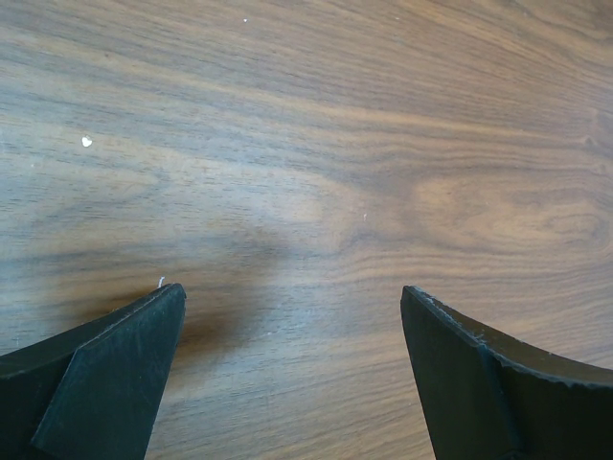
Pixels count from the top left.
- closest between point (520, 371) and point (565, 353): point (520, 371)
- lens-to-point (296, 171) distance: 0.195 m
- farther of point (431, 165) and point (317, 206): point (431, 165)
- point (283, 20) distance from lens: 0.190 m
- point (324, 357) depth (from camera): 0.206 m
